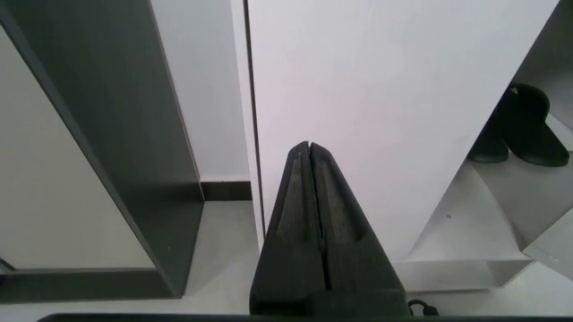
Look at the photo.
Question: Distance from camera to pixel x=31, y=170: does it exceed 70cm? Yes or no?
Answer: No

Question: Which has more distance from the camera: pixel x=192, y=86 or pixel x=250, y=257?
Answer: pixel x=250, y=257

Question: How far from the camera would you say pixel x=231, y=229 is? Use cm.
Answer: 71.8

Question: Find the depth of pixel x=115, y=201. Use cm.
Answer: 38.4

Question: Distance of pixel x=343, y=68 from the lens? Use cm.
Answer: 25.8

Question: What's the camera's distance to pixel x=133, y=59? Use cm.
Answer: 41.1

